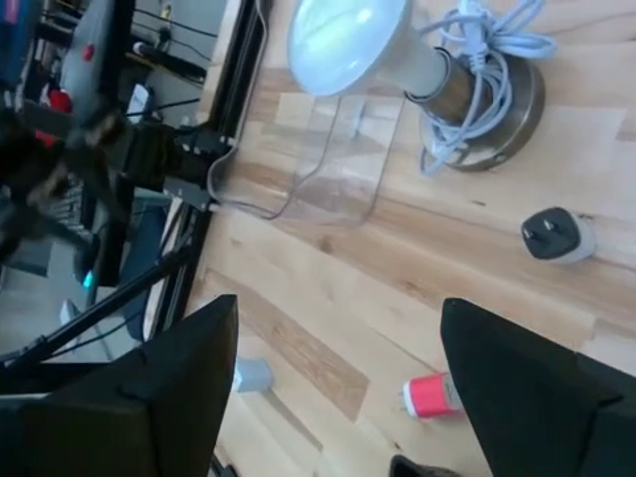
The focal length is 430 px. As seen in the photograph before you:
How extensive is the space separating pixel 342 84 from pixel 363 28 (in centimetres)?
3.0

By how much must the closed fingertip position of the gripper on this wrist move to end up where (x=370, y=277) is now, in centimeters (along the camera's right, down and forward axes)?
(4.4, 1.9, 31.1)

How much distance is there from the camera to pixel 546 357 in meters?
0.07

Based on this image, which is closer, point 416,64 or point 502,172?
point 416,64

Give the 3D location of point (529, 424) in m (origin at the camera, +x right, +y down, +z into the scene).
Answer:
(0.036, 0.031, 0.074)

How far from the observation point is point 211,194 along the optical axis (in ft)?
2.16

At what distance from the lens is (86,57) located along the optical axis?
1017 millimetres

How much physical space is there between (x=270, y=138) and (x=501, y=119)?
0.34m

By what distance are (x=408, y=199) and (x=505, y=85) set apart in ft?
0.42

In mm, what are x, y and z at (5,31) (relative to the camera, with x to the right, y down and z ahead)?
(-654, -435, 875)

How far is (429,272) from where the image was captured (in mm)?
372

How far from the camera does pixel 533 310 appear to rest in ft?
1.00

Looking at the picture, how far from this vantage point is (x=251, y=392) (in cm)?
53.0

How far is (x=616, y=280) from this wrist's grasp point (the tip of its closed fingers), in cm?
24.1

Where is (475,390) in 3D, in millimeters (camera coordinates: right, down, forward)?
(33, 32, 91)

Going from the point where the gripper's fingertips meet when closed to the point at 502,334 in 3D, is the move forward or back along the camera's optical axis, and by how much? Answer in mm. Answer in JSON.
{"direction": "back", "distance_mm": 25}

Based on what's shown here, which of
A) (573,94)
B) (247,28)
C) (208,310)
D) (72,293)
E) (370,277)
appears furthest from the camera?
(72,293)

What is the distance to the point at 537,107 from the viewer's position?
319 millimetres

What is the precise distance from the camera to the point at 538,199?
12.40 inches

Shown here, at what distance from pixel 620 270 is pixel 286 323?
331 mm

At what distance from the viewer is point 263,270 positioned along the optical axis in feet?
1.83

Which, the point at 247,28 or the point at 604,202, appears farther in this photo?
the point at 247,28

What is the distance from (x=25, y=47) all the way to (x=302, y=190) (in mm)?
824

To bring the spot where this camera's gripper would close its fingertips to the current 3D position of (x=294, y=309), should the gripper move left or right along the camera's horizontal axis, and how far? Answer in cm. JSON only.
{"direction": "left", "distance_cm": 3.3}

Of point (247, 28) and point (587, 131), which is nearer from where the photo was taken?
point (587, 131)

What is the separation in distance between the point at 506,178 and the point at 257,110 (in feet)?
1.32

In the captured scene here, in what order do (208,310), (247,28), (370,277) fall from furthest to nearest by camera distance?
1. (247,28)
2. (370,277)
3. (208,310)
